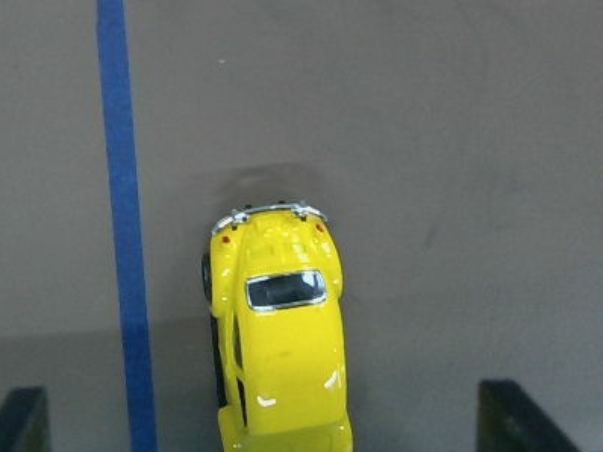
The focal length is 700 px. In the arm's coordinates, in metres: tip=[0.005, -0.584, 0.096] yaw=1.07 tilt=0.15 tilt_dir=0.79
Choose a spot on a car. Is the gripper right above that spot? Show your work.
Car: at (271, 263)
Going straight down, the gripper lands at: (208, 284)
Gap right in the image ≈ 0.020 m
Gap up in the image ≈ 0.009 m
Image right, in the arm's axes = (cos(yaw), sin(yaw)) = (cos(1.07), sin(1.07)) = (0.480, 0.877)
Image up, in the arm's axes = (-sin(yaw), cos(yaw)) = (-0.877, 0.480)
Move = gap right × image right + gap up × image up = 0.020 × (0.480, 0.877) + 0.009 × (-0.877, 0.480) = (0.002, 0.022) m
New position = tip + move = (0.005, -0.584) + (0.002, 0.022) = (0.007, -0.562) m
Length of the move = √(0.002² + 0.022²) = 0.022 m
Lined up (within 0.02 m)? 0.022 ≥ 0.02, so no
